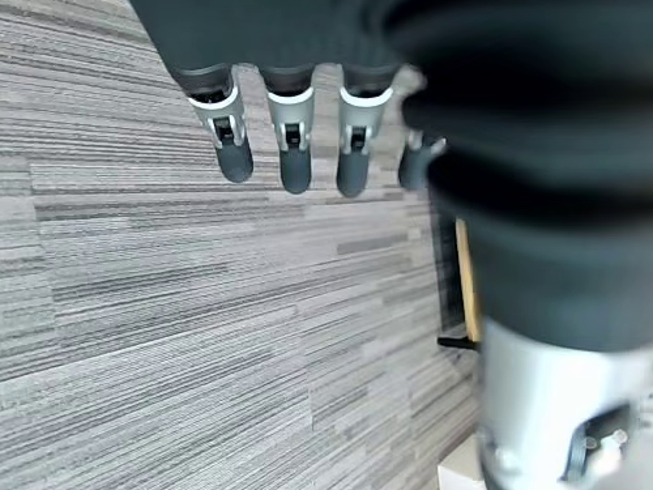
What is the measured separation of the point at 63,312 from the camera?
602 millimetres

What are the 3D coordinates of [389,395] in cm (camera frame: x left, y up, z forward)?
(-17.6, -41.5, 109.8)

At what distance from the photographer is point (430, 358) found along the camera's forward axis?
124.3 centimetres

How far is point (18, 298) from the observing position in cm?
56.8

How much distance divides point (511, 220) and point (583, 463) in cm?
8.9

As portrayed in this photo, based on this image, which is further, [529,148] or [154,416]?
[154,416]

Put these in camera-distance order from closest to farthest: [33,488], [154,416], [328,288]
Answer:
[33,488] < [154,416] < [328,288]

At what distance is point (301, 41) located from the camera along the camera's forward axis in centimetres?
8.0

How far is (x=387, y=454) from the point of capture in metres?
1.076

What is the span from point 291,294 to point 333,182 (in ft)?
0.961

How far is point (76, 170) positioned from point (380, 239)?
27.74 inches

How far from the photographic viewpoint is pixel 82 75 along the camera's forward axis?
0.630m

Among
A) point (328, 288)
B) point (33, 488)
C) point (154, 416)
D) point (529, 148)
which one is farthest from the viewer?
point (328, 288)

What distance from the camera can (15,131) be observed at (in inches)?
22.63

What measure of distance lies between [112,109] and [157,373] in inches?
16.62

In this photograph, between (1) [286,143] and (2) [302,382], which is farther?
(2) [302,382]

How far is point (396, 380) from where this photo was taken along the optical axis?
1119 millimetres

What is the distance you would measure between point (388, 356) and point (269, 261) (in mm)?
470

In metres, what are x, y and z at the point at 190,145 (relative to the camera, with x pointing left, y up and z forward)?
(0.237, 0.173, 0.740)

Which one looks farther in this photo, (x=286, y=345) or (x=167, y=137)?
(x=286, y=345)

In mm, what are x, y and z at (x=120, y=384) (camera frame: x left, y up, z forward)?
(314, -216, 648)

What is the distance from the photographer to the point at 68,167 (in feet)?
2.016
